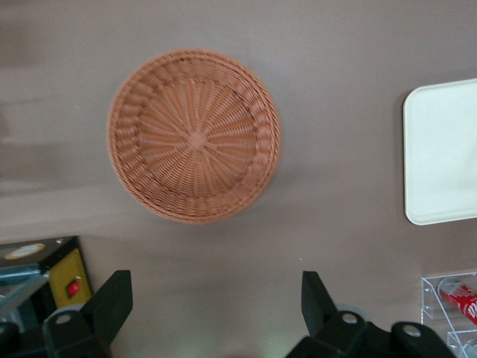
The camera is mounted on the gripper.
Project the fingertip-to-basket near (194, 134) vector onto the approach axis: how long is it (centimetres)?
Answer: 38.4 centimetres
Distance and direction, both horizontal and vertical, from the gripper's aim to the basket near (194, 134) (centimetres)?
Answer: 6.9 centimetres to the left / 7.8 centimetres up
